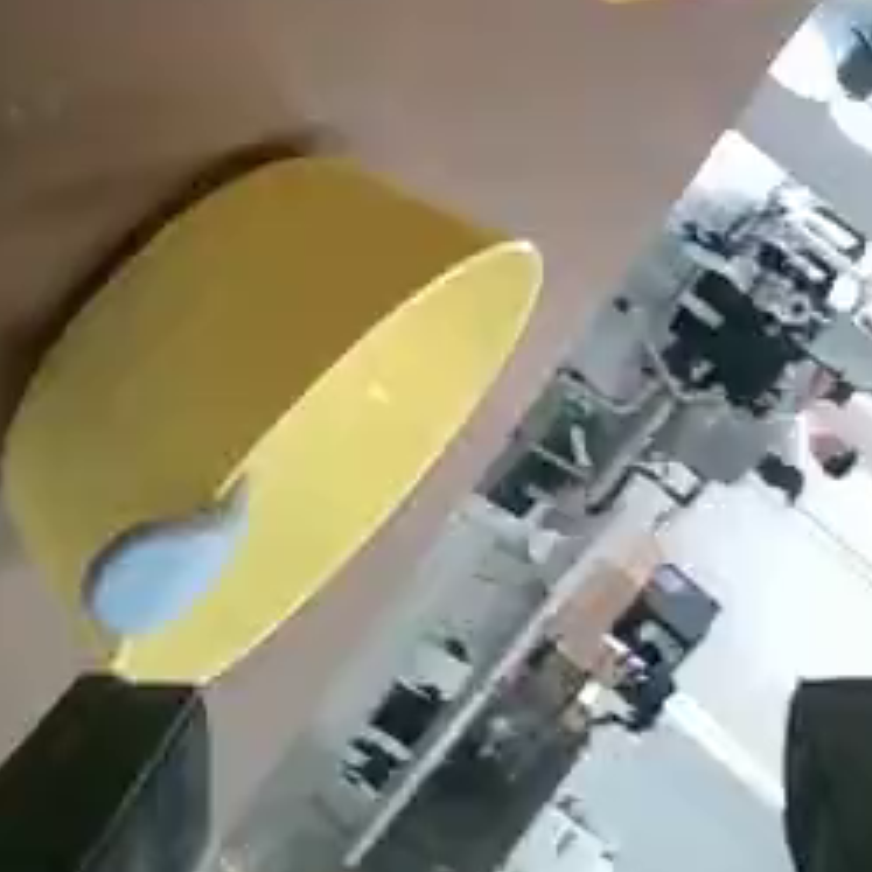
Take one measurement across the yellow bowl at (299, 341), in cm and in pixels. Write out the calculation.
True span ≈ 9.6 cm
Opposite edges: (58, 591), (439, 210)
Span in the image = √((439 - 58)² + (591 - 210)²) = 539 px
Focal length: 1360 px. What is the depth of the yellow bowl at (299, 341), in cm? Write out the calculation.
Depth = focal length × true span / span in the image = 1360 × 9.6 / 539 = 24.2 cm
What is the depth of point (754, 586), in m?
6.531
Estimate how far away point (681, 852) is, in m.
5.183
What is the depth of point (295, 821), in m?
2.963
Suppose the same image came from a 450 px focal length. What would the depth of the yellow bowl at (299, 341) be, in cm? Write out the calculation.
Depth = focal length × true span / span in the image = 450 × 9.6 / 539 = 8.0 cm
